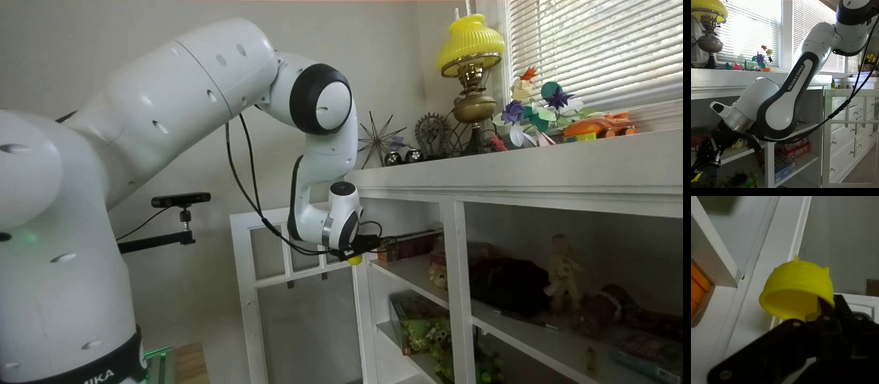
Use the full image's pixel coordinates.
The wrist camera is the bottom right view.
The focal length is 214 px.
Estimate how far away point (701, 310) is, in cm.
34.4
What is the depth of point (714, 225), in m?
0.45
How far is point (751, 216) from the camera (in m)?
0.44
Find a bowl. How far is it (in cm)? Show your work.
Location: (797, 275)
Edges: (767, 279), (835, 305)
Apparent size = √((835 - 767)² + (305 - 279)²) = 73 px
Physical size ≈ 5.1 cm
Depth = focal length × physical size / apparent size = 214 × 5.1 / 73 = 15.0 cm
